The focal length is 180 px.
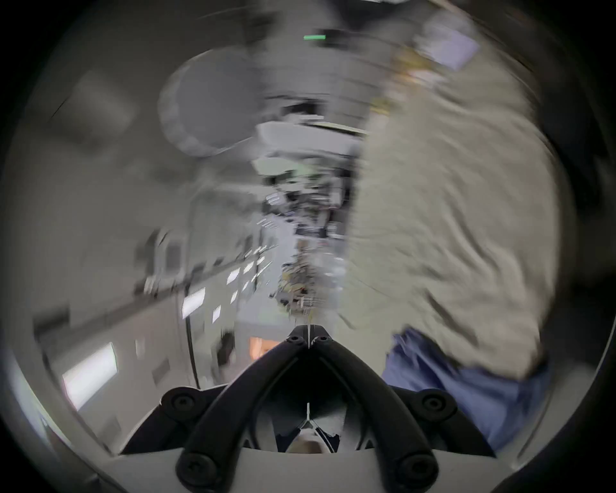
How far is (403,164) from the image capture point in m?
0.527

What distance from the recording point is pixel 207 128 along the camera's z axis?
1050 millimetres

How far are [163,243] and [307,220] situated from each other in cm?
320.1

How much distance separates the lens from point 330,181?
2.981m

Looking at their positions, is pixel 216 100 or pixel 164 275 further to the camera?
pixel 164 275

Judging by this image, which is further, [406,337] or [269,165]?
[269,165]

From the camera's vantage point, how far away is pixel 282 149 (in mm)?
3725

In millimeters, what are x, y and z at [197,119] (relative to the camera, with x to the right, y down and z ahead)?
(-800, -926, 949)

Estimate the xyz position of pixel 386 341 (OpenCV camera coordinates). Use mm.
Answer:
(258, 309, 518)

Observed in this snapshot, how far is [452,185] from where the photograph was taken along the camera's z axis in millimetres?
310

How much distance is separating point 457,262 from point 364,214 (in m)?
0.625

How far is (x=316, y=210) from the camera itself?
14.222 feet

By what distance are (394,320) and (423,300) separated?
15.2 cm

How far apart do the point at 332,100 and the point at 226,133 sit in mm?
844

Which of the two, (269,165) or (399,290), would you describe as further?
(269,165)

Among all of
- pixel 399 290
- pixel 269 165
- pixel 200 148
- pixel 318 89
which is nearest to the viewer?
pixel 399 290

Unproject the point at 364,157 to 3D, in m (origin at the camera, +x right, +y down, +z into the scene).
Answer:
(0.320, -0.512, 0.933)

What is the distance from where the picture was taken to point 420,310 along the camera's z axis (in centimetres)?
38.6

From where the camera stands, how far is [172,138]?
3.000 ft

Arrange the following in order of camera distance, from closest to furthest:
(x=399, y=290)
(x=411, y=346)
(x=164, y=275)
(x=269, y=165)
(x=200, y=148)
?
(x=411, y=346) < (x=399, y=290) < (x=200, y=148) < (x=164, y=275) < (x=269, y=165)

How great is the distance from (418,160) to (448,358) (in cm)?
52.2

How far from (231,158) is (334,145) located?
451.2cm

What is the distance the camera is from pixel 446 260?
0.322 meters
